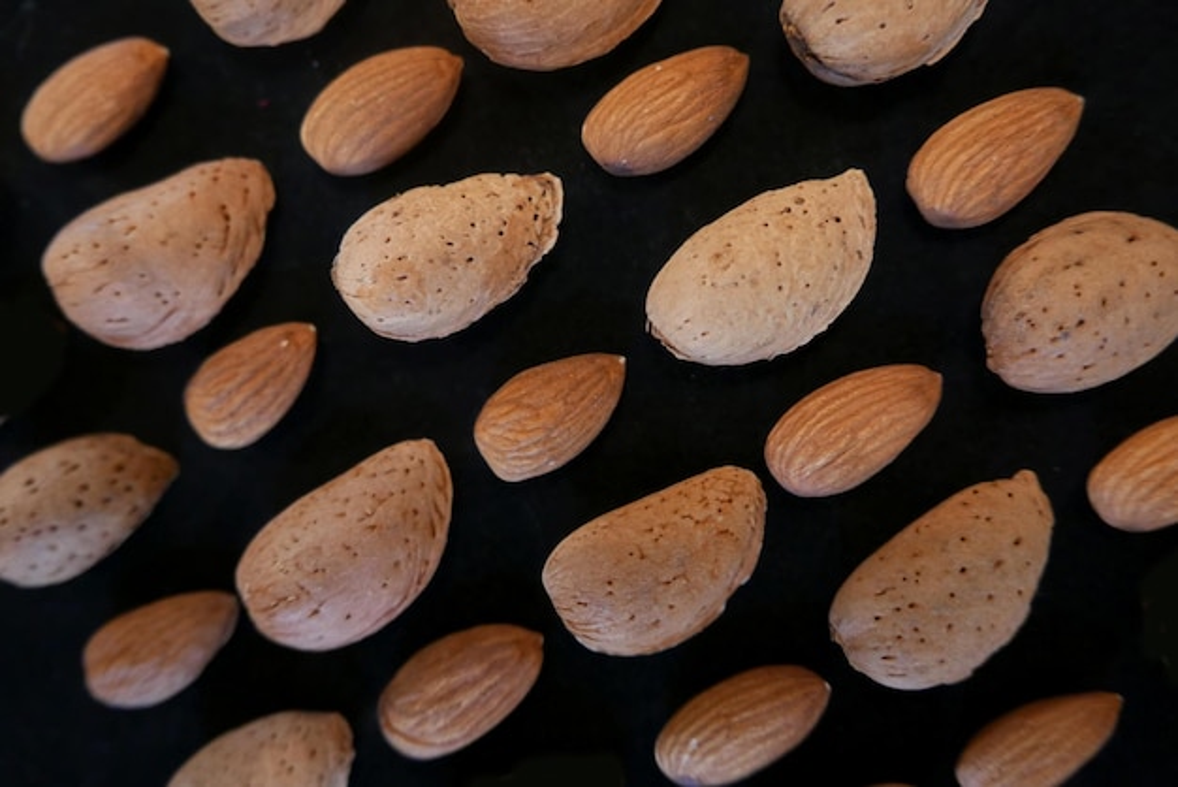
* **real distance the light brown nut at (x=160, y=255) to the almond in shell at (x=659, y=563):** 7.8 centimetres
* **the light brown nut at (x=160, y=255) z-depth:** 20.2 centimetres
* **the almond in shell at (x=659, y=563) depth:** 19.4 centimetres
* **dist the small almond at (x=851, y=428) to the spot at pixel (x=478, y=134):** 6.4 centimetres
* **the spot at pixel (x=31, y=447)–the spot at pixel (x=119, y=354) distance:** 1.8 centimetres
